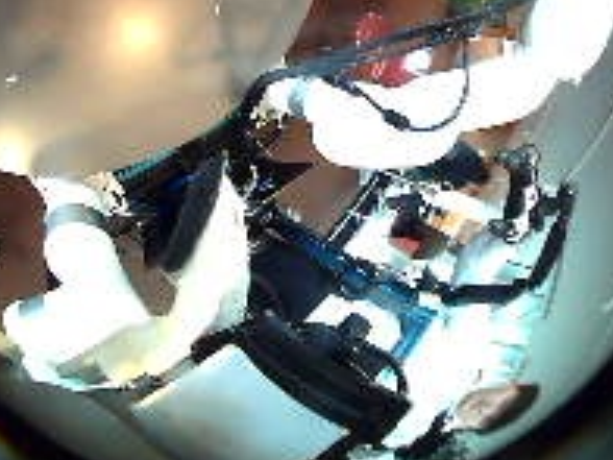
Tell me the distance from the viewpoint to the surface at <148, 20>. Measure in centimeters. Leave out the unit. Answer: 18.1
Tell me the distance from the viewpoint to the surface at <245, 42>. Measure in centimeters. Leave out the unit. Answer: 30.0
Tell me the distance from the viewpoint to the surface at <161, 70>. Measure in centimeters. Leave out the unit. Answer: 24.5
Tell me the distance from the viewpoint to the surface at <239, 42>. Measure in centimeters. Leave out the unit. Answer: 29.3
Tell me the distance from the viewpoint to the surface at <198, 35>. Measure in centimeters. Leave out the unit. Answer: 24.2
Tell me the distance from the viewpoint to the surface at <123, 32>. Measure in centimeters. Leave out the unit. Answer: 17.3
